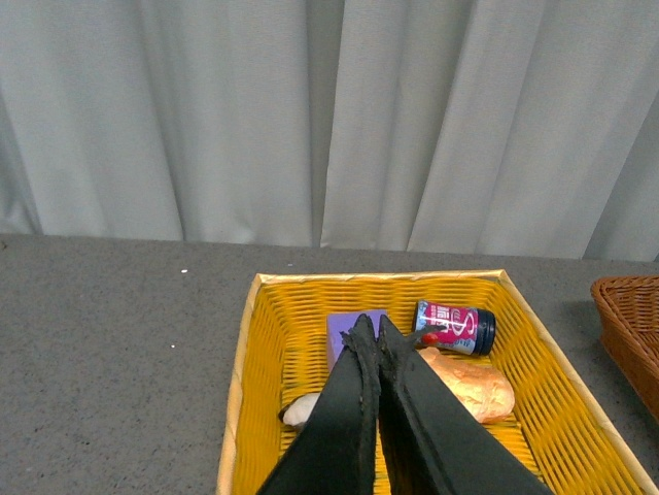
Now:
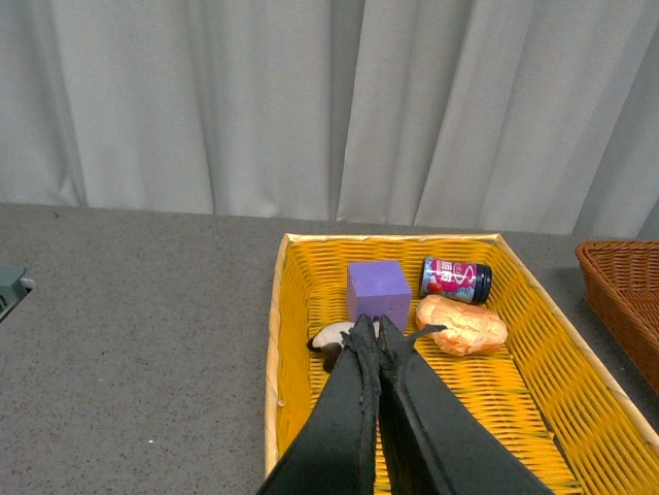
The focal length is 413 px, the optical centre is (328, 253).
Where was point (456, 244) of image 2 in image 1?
[454, 283]
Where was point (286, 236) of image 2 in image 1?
[258, 277]
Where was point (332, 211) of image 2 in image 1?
[315, 236]
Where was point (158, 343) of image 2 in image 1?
[103, 415]
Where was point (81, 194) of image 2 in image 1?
[35, 219]
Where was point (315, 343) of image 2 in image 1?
[286, 420]
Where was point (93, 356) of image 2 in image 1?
[23, 434]
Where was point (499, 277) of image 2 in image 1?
[504, 324]
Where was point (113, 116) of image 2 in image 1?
[61, 135]
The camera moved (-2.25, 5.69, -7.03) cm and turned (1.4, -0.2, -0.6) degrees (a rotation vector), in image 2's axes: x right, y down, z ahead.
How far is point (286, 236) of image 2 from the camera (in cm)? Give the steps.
Match in image 1: (258, 277)
Lens distortion: small
Without the rotation = (258, 277) rotated by (-1.4, 0.2, 0.6) degrees = (259, 286)
Disparity in y = 286 - 236 = 50 px
Pixels from centre = 286 - 253 = 33 px
Depth = (focal length × move down - pixels from centre × move ahead) / disparity = (413 × 5.69 - 33 × (-7.03)) / 50 = (2349.97 - (-231.99)) / 50 = 2581.96 / 50 = 51.6 cm
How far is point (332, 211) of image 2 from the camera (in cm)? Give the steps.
Match in image 1: (315, 236)
Lens distortion: small
Without the rotation = (315, 236) rotated by (-1.4, 0.2, 0.6) degrees = (317, 246)
Disparity in y = 246 - 211 = 35 px
Pixels from centre = 246 - 253 = -7 px
Depth = (focal length × move down - pixels from centre × move ahead) / disparity = (413 × 5.69 - (-7) × (-7.03)) / 35 = (2349.97 - 49.21) / 35 = 2300.76 / 35 = 65.7 cm
